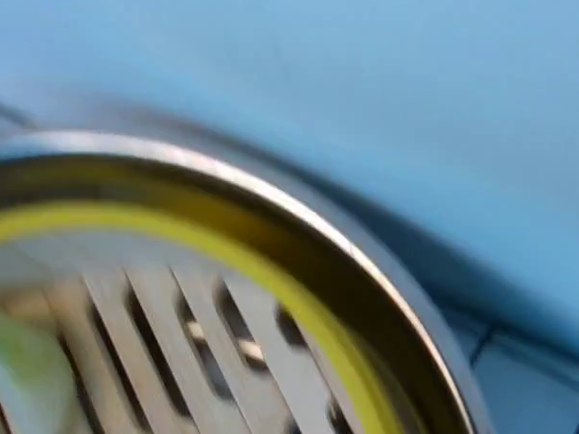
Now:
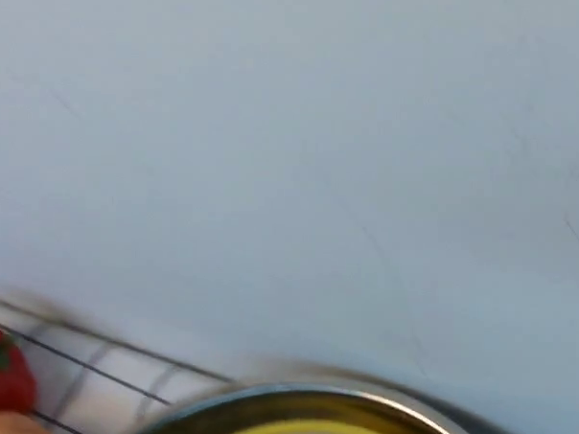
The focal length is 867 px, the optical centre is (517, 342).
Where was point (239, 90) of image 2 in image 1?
out of view
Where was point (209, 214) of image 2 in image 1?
out of view
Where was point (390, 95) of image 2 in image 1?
out of view
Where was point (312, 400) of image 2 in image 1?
[115, 173]
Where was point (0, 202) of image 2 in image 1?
out of view
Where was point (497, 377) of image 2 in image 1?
[433, 157]
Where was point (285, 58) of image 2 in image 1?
out of view
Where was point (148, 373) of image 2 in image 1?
out of view
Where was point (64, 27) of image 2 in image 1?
out of view
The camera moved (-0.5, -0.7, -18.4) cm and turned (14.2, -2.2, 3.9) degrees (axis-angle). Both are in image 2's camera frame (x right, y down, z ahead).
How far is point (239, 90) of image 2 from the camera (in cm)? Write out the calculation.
Match in image 1: out of view, so can't triangulate
Estimated depth ≈ 28.8 cm
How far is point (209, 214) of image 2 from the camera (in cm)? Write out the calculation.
Match in image 1: out of view, so can't triangulate
Estimated depth ≈ 37.1 cm
